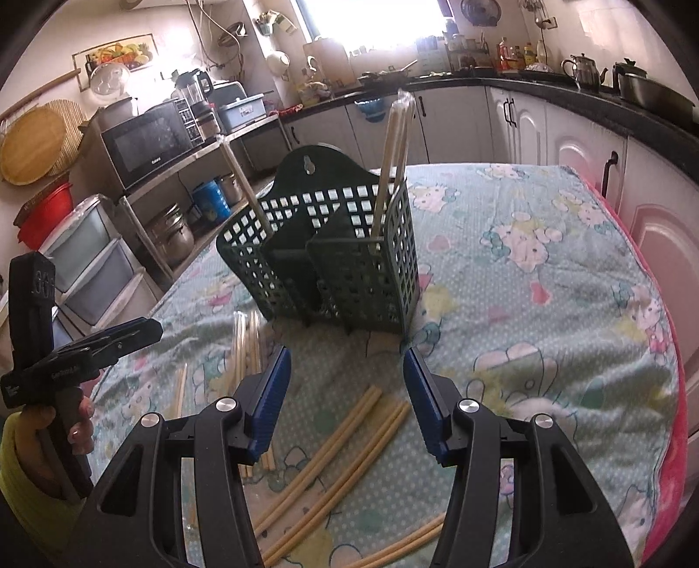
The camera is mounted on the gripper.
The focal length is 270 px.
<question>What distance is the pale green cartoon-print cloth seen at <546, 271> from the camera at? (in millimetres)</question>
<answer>232 millimeters.</answer>
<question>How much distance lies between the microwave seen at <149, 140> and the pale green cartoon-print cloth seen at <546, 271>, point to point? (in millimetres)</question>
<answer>1224 millimeters.</answer>
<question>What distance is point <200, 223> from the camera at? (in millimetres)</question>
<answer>1185 millimeters.</answer>
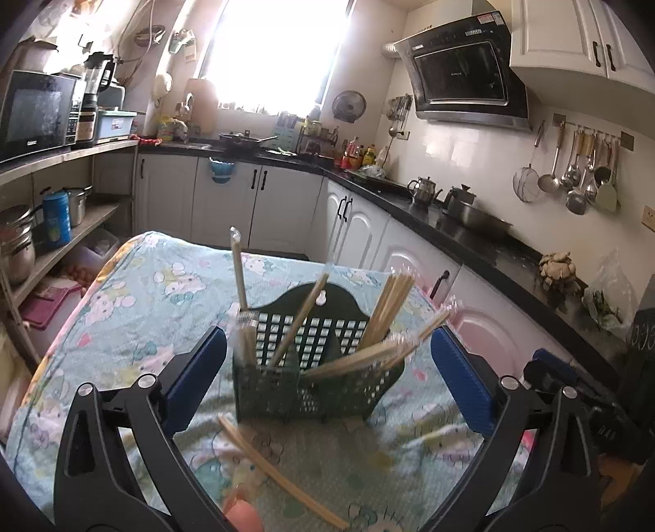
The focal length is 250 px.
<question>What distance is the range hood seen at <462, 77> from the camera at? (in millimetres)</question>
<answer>932 millimeters.</answer>
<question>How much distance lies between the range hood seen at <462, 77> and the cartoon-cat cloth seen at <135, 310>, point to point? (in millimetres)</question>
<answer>1605 millimeters.</answer>
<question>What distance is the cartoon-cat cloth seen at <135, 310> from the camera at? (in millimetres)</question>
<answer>330 millimeters.</answer>
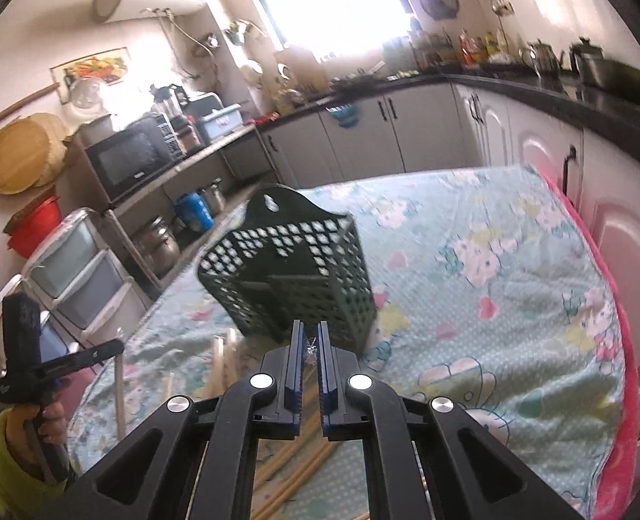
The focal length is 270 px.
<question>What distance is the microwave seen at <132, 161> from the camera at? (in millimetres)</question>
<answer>840 millimeters.</answer>
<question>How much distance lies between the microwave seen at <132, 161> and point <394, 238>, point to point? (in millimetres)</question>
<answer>1056 millimeters.</answer>
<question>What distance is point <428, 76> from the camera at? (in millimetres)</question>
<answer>1183 millimeters.</answer>
